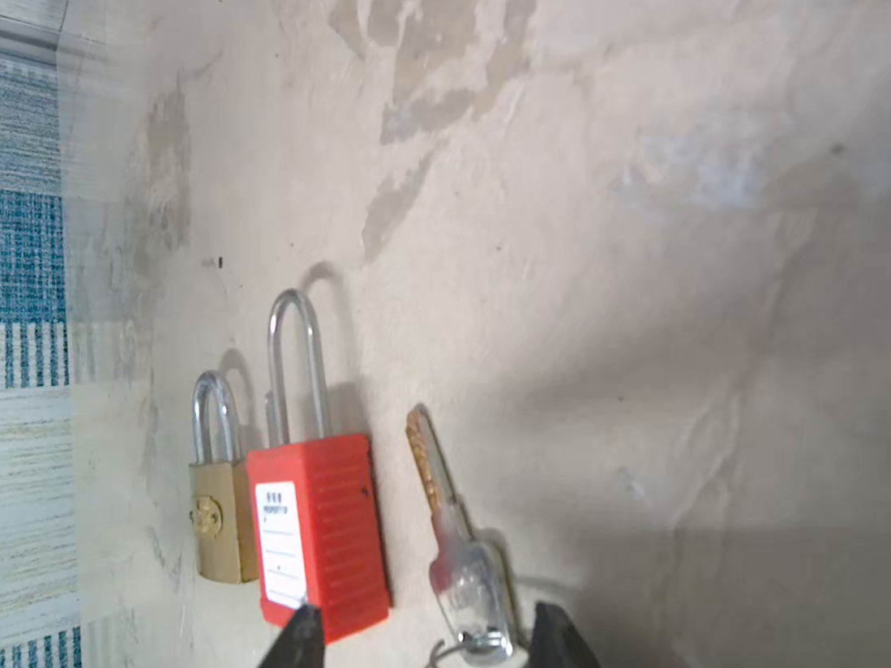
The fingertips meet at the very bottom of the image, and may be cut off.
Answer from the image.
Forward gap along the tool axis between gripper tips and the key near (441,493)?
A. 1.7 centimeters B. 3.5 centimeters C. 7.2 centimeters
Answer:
B.
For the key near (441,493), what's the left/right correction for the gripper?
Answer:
right by 0.5 centimeters
